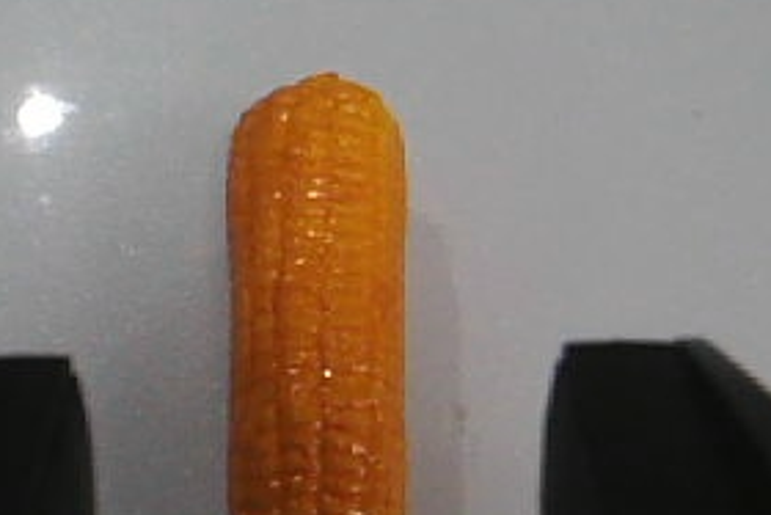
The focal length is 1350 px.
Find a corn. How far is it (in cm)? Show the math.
Location: (315, 169)
Edge pixels: (232, 381), (403, 381)
Span in the image = 403 - 232 = 171 px
True span: about 3.7 cm
Depth = focal length * true span / span in the image = 1350 * 3.7 / 171 = 29.2 cm
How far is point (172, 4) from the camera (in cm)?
39.5
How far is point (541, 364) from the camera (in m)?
0.334
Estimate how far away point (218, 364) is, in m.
0.339
